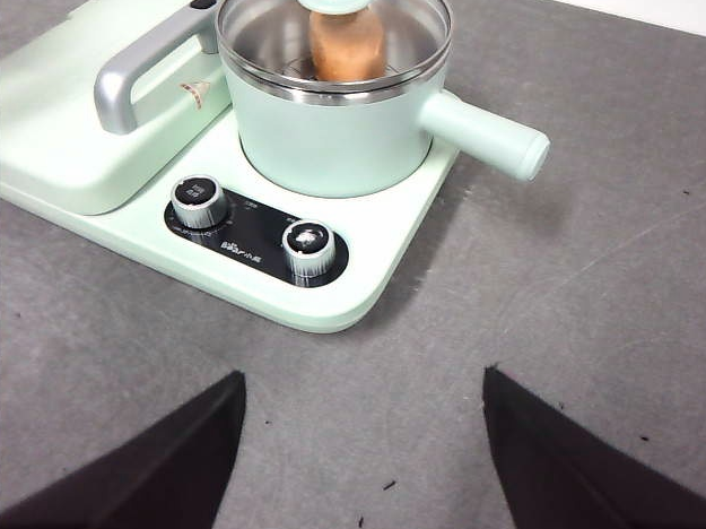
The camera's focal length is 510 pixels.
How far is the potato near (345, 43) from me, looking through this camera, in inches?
From the viewpoint of this photo, the potato near (345, 43) is 13.2 in away.

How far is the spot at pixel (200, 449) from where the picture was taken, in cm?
The distance from the camera to the spot at pixel (200, 449) is 9.6 cm.

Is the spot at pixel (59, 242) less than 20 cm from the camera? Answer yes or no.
No

